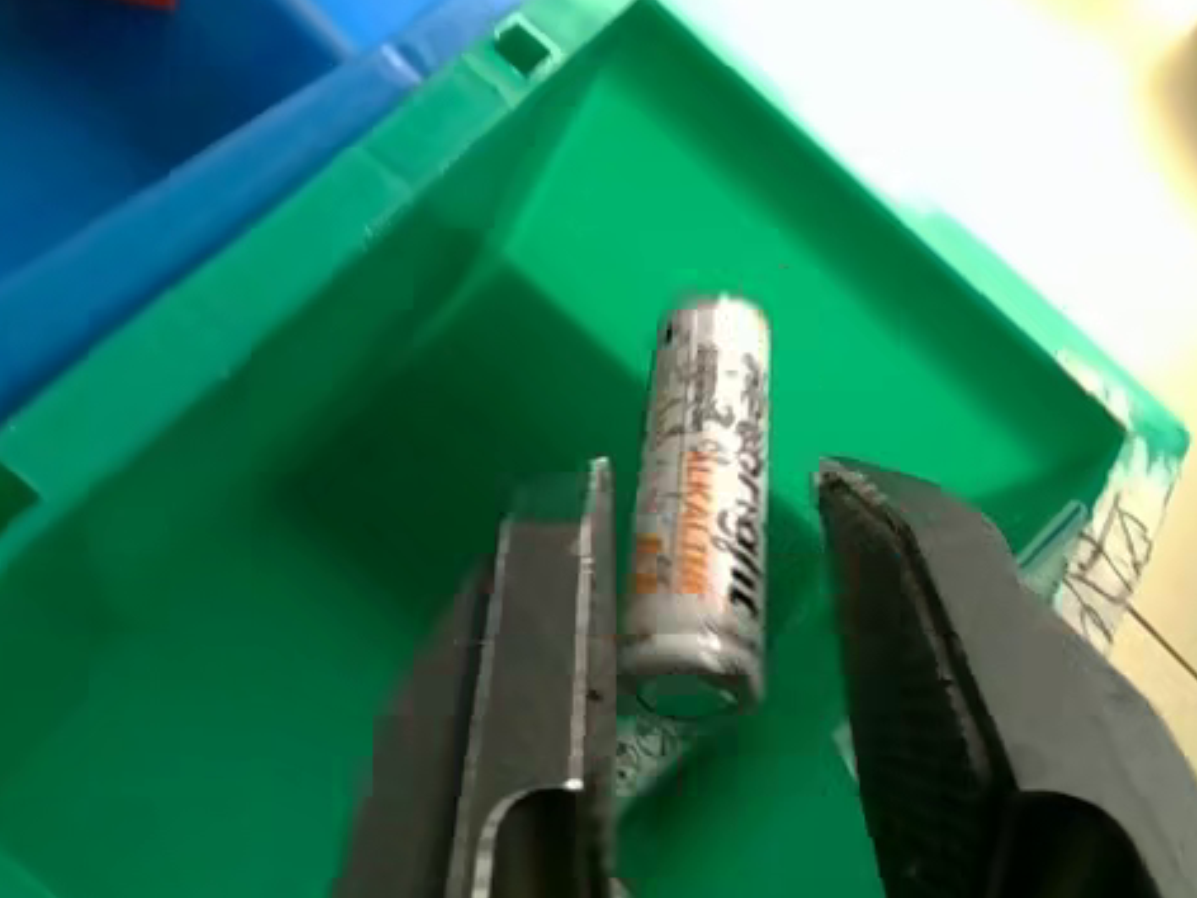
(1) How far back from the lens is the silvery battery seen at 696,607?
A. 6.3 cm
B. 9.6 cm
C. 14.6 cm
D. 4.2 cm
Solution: B
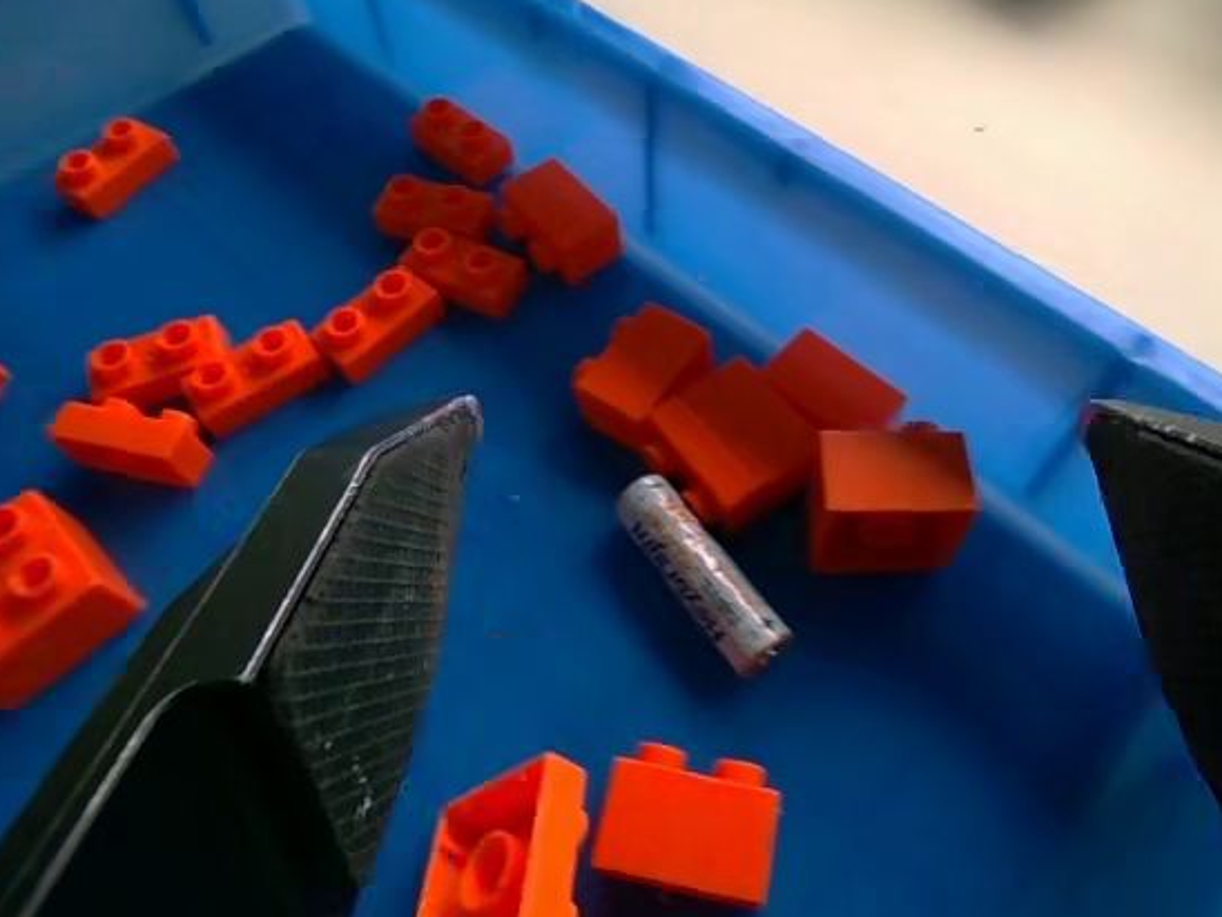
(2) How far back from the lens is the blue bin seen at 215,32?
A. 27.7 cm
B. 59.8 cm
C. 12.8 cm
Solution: A
